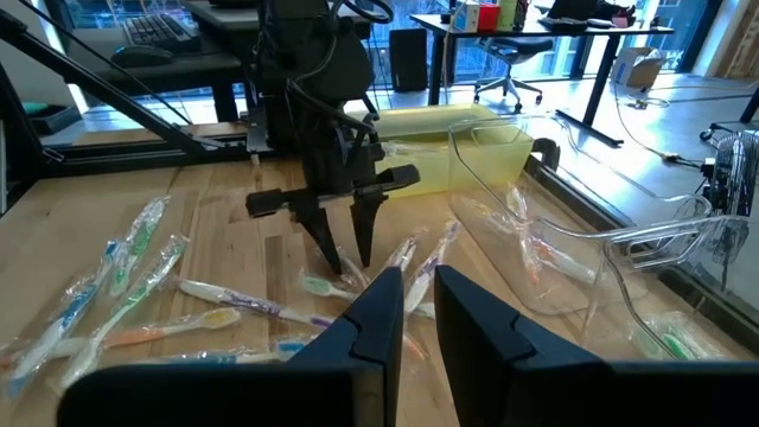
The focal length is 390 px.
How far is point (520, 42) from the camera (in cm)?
324.5
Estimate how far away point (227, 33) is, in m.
0.894
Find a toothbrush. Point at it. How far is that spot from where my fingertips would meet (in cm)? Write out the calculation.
Where the fingertips would meet: pixel (424, 278), depth ≈ 10.9 cm
Toothbrush: pixel (83, 363), depth ≈ 29.3 cm
Forward = object depth - fingertip depth = 29.3 - 10.9 = 18.4 cm
Right of the fingertips ≈ -24.5 cm
Down from the fingertips ≈ 9.8 cm
Straight-line distance = √(forward² + right² + down²) = √(18.4² + (-24.5)² + 9.8²) = 32.2 cm
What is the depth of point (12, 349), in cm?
31.6
